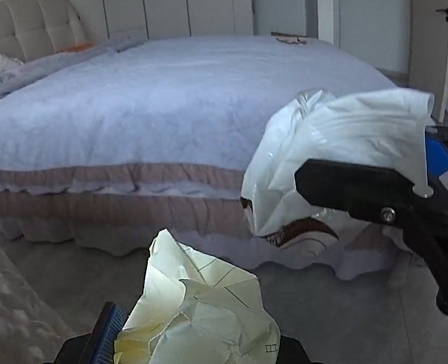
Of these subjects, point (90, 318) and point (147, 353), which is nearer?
point (147, 353)

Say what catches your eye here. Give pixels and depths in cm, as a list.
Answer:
- wrapper (325,145): 11.2 cm
- crumpled pale yellow paper (193,355): 7.8 cm

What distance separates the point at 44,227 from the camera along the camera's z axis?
0.945 metres

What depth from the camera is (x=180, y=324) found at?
8.2 centimetres

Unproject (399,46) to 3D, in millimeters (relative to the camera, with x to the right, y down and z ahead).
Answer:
(2101, -1668, 3214)

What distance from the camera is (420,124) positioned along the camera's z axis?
0.095 meters

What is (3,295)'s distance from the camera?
18.7 centimetres

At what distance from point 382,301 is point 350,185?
2.701 feet

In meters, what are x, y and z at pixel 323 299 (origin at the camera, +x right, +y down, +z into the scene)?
(0.264, 0.293, 0.775)

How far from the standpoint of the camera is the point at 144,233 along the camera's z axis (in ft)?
2.875

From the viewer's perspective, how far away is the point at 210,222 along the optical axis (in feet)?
2.649

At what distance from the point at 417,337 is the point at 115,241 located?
895 mm

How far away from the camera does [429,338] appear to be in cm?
64.2

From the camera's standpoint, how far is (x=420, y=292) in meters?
0.776

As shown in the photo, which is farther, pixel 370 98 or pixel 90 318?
pixel 90 318

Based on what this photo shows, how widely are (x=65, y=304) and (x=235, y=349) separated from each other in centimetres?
86.2

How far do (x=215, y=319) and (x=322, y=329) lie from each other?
28.66 inches

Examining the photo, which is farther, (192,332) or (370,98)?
(370,98)
